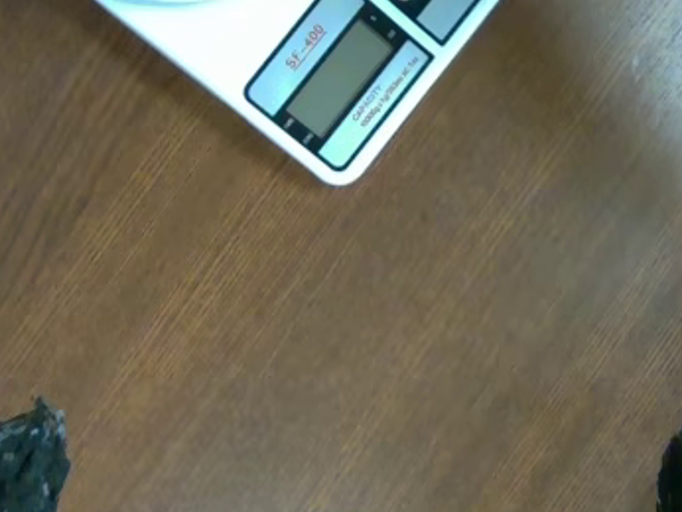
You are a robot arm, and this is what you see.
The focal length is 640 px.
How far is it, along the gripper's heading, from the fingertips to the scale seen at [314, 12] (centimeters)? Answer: Looks like 21.9 cm.
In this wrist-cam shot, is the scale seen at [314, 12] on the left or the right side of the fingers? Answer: That's left.
